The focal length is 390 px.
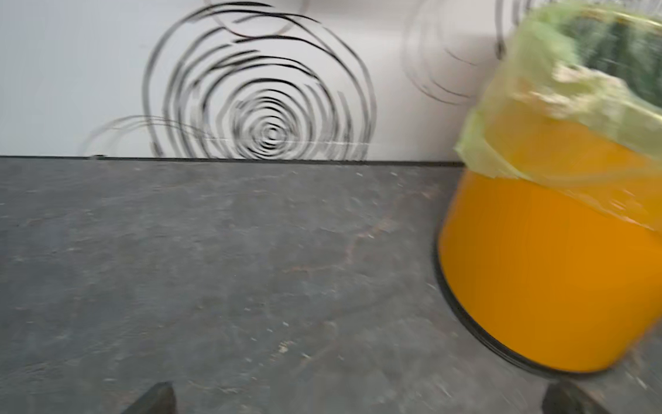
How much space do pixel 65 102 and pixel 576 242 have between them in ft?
1.949

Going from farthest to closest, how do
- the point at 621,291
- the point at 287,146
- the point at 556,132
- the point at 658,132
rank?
the point at 287,146, the point at 621,291, the point at 556,132, the point at 658,132

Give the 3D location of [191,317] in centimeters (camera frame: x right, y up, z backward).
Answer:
(-13.2, -9.7, -40.2)

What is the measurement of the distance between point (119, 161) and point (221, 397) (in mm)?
331

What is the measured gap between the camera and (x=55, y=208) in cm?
47.5

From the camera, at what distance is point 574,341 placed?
35.3cm

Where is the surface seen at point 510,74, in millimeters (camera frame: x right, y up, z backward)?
(137, 95, -282)

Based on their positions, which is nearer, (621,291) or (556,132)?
(556,132)

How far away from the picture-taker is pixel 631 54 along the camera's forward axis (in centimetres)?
36.4

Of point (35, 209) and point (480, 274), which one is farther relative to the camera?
point (35, 209)

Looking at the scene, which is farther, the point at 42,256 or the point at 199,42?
the point at 199,42

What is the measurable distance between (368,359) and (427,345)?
0.207ft

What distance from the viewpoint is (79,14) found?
0.456 m

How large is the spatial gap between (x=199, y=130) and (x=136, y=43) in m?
0.129

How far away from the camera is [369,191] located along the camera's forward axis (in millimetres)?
542

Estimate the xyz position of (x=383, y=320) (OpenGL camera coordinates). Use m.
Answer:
(0.056, -0.108, -0.416)

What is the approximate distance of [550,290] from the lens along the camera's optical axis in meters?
0.330

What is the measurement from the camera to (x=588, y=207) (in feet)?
0.890

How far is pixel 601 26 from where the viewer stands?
357mm

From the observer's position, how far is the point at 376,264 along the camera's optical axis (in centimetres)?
46.1

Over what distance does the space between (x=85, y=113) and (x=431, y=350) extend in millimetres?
508

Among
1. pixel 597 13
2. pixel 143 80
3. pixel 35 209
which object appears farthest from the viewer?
pixel 143 80

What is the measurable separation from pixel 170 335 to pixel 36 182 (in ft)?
0.885
